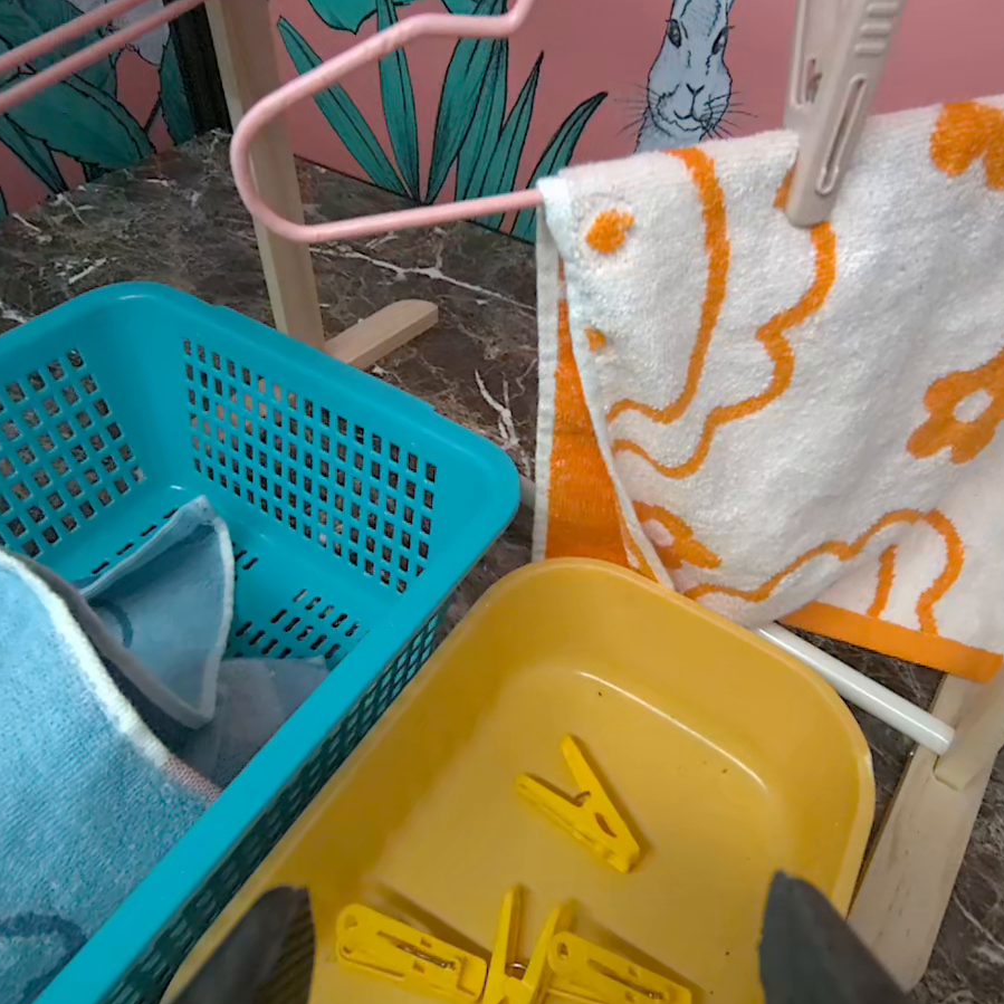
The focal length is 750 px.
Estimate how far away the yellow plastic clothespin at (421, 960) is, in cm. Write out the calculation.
Physical span ≈ 5.6 cm
Opposite edges: (335, 927), (483, 985)
Apparent span = √((483 − 335)² + (985 − 927)²) = 159 px
Distance = focal length × physical span ÷ apparent span = 750 × 5.6 ÷ 159 = 26.4 cm
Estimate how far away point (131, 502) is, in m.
0.420
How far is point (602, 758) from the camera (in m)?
0.335
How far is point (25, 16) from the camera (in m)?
0.657
